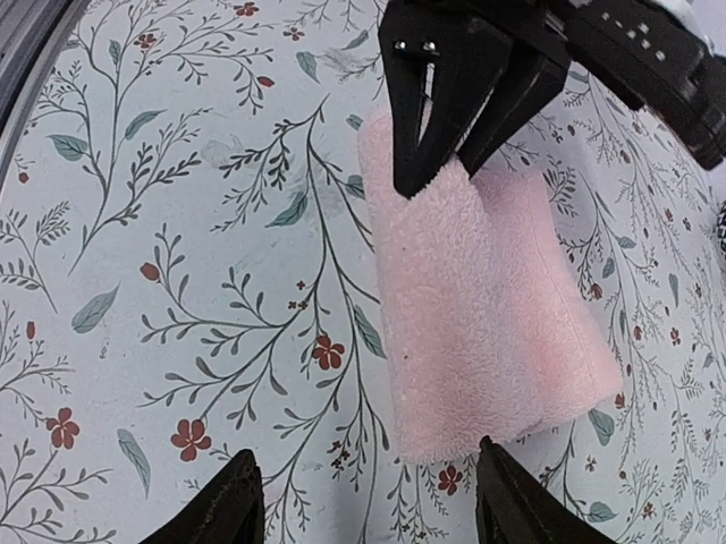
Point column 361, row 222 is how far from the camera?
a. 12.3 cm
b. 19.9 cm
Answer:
b
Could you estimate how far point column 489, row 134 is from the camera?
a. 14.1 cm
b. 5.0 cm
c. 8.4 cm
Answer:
a
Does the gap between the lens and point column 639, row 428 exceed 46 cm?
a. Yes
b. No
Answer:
b
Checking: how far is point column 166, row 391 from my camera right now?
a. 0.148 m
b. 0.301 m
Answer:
a
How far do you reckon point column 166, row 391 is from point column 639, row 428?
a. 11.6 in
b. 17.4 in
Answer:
a
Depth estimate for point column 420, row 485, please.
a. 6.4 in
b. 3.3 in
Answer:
a
